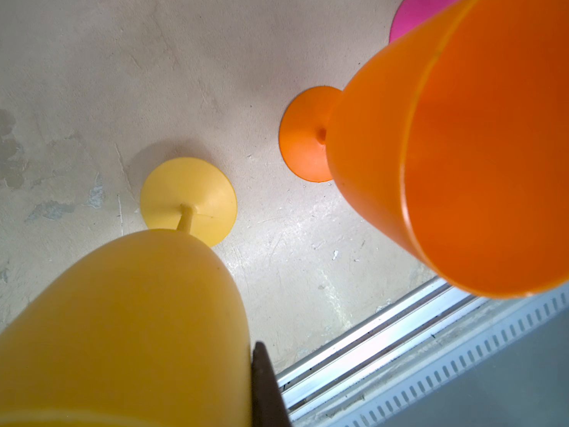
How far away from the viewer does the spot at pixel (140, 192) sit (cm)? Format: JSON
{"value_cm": 19.3}

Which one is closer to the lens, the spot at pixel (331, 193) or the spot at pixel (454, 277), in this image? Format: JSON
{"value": "spot at pixel (454, 277)"}

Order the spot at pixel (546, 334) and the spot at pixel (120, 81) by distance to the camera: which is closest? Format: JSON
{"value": "spot at pixel (120, 81)"}

